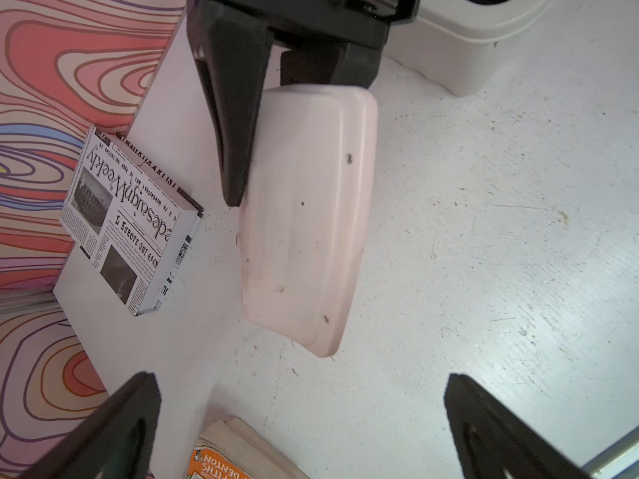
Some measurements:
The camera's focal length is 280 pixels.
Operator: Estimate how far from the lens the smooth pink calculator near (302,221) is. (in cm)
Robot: Roughly 12.0 cm.
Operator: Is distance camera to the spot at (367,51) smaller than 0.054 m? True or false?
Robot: False.
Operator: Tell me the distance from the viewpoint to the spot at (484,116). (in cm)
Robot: Roughly 27.3 cm.
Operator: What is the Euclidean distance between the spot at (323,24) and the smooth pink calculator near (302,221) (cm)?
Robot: Roughly 7.0 cm.
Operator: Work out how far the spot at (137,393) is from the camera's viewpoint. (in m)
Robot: Roughly 0.079 m.
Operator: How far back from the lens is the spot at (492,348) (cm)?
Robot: Roughly 27.4 cm.
